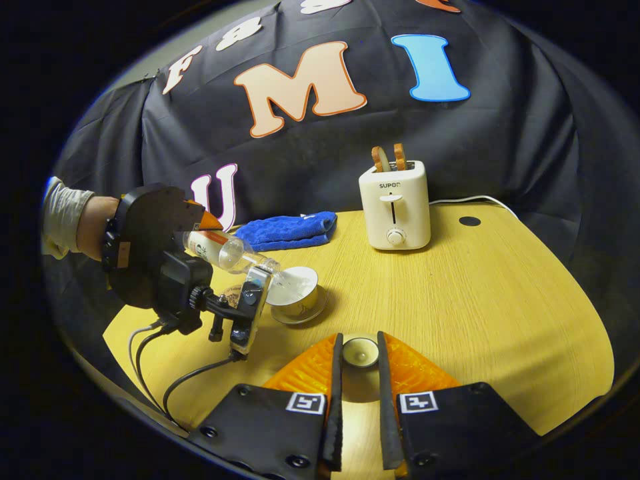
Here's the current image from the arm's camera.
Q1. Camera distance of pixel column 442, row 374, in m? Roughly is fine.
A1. 0.07 m

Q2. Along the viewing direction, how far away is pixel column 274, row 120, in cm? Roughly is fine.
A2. 57 cm

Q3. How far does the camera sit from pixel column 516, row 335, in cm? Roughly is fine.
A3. 15 cm

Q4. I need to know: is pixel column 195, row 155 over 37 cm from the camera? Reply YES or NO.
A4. YES

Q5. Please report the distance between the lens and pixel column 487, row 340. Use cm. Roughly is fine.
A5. 17 cm

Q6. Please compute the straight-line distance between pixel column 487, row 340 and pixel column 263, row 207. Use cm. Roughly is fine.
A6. 82 cm

